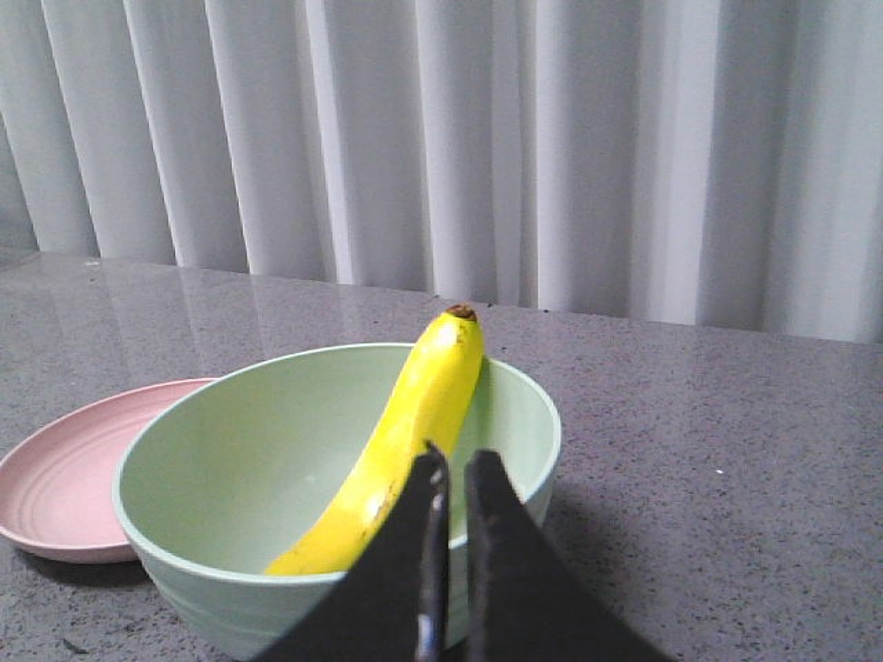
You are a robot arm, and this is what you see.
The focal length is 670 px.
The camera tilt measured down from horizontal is 22 deg.
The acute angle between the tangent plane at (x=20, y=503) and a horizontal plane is 28 deg.
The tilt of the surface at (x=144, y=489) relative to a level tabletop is 72 deg.
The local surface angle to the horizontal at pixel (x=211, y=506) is 61 deg.
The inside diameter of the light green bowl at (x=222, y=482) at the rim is 18.4 centimeters.
